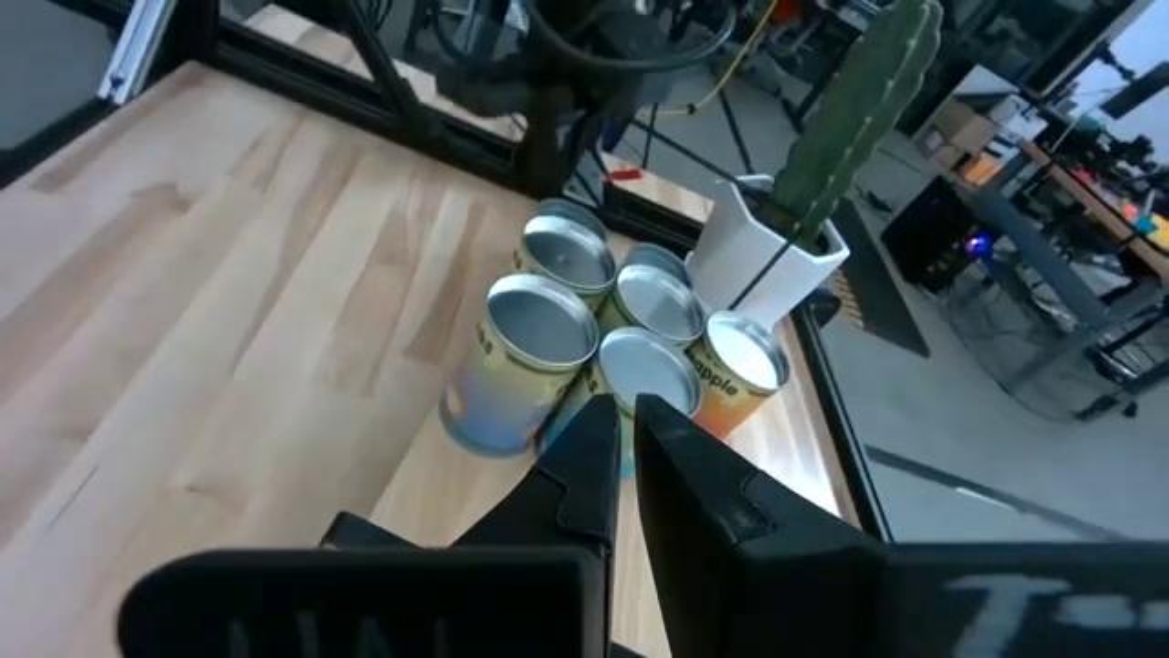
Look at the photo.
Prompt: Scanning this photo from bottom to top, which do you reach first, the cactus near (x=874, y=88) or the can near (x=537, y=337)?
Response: the can

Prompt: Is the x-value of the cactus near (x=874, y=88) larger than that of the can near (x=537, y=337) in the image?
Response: yes

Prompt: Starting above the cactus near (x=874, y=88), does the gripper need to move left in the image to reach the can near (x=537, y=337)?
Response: yes

